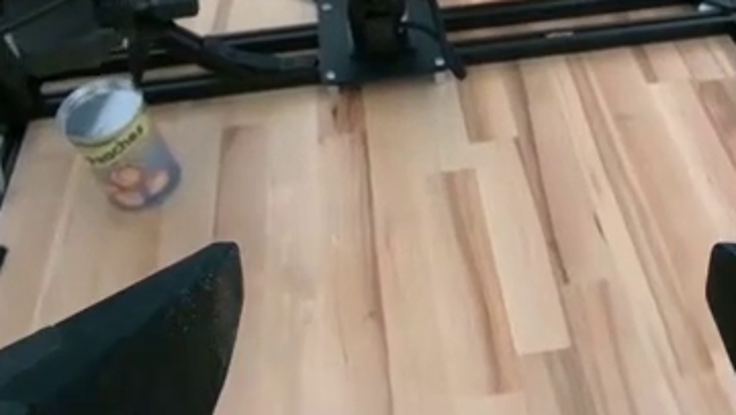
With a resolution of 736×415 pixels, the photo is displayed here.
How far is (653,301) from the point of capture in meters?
0.501

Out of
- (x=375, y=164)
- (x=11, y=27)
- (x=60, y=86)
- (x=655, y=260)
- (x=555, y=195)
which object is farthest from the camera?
(x=60, y=86)

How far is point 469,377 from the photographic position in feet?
1.595

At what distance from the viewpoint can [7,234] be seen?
0.614 meters

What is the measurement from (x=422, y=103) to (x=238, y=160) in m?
0.183

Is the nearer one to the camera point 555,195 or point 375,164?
point 555,195

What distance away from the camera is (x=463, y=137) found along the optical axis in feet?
2.024

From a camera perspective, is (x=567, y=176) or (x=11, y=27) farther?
(x=567, y=176)

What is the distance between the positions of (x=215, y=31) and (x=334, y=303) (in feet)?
1.218

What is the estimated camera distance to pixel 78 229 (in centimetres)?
60.7

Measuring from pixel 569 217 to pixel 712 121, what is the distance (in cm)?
18.1

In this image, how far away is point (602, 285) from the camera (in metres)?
0.514

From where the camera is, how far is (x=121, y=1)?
477 mm

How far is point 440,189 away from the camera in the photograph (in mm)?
585

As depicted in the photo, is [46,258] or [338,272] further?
[46,258]

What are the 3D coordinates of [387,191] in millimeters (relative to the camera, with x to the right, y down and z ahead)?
(19, -15, 590)

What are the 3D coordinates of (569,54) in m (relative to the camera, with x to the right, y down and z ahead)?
(0.209, -0.158, 0.665)

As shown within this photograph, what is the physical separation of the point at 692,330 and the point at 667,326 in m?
0.018

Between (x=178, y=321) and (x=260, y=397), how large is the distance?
1.413ft

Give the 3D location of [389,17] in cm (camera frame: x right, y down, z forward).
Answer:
(2.1, -18.2, 62.8)

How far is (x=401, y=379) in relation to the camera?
492 mm

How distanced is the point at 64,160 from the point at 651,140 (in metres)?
0.552

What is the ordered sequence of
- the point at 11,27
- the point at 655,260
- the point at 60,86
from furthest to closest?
the point at 60,86, the point at 655,260, the point at 11,27
